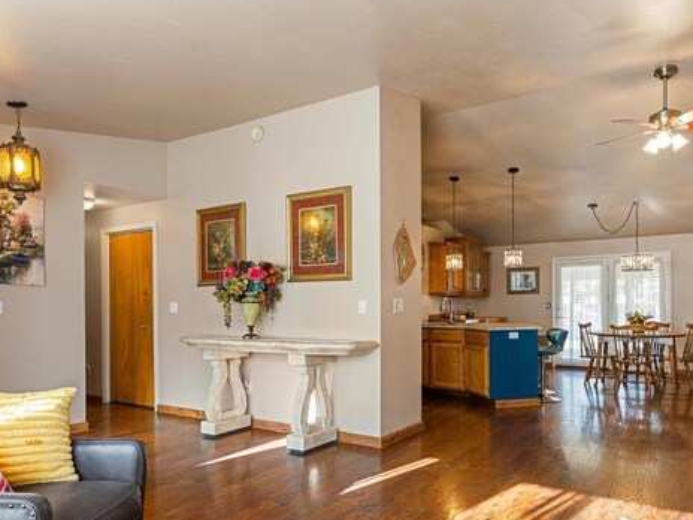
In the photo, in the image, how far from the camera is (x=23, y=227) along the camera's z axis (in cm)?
472

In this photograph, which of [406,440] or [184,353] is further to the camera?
[184,353]

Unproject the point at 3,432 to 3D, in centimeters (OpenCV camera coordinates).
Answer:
(-130, 65, 196)

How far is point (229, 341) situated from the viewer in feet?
15.2

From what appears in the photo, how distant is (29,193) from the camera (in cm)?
453

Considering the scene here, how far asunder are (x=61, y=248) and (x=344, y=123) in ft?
9.39

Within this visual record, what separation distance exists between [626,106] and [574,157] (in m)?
1.44

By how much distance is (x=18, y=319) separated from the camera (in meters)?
4.63

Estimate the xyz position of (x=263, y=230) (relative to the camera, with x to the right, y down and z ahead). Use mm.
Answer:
(-783, -268, 5077)

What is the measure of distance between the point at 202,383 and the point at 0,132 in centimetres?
294

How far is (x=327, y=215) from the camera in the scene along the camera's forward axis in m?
4.66

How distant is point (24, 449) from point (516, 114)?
17.2ft

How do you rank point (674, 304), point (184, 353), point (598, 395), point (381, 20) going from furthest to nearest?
1. point (674, 304)
2. point (598, 395)
3. point (184, 353)
4. point (381, 20)

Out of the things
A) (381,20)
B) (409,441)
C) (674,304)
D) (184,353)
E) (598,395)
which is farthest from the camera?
(674,304)

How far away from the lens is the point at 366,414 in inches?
171

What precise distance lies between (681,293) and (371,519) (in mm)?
8298

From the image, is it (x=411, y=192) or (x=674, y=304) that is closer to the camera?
(x=411, y=192)

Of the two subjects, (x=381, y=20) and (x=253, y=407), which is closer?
(x=381, y=20)

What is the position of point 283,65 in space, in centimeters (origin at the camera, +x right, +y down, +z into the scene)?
(-45, -136, 387)

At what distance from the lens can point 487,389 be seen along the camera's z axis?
605 centimetres

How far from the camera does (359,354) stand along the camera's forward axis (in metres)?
4.39

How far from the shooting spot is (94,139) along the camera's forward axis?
525cm

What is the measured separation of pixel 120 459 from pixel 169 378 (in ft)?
11.9
